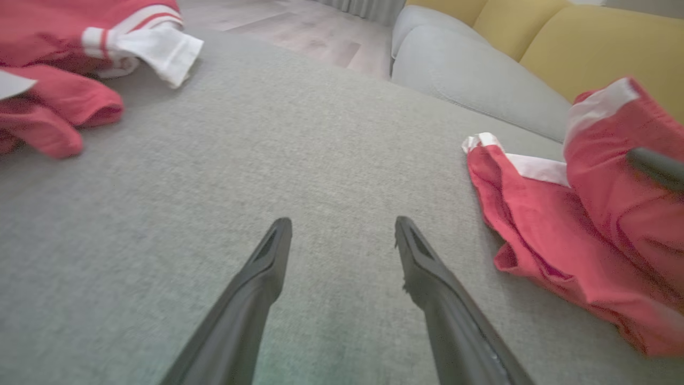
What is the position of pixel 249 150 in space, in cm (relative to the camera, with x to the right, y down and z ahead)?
(-6.3, -3.7, 17.9)

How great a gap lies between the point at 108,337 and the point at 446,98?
629 mm

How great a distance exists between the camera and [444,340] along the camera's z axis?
0.067 meters

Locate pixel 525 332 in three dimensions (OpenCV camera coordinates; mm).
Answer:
(100, 70, 139)

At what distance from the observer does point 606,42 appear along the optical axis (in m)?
0.824

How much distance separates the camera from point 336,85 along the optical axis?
0.969 ft

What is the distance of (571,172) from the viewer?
0.185 metres

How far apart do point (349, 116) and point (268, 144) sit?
90 mm

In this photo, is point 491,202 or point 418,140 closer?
point 491,202

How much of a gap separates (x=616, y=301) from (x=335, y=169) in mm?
179

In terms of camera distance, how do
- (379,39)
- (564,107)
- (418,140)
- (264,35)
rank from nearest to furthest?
(418,140) → (564,107) → (264,35) → (379,39)

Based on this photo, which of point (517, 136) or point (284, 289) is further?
point (517, 136)

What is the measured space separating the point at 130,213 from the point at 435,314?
14.9cm

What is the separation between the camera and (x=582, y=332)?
0.482 ft

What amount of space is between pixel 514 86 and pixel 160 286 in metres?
0.826

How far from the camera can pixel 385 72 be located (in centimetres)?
167.4

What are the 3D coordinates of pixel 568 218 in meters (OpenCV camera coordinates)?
(0.166, 0.010, 0.186)

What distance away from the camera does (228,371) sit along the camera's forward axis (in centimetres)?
5.3

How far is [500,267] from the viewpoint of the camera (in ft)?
0.512

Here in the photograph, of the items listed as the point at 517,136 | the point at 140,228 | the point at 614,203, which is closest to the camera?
the point at 140,228

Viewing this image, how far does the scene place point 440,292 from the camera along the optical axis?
0.241ft

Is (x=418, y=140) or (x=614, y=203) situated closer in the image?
(x=614, y=203)

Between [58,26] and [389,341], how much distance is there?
0.886ft
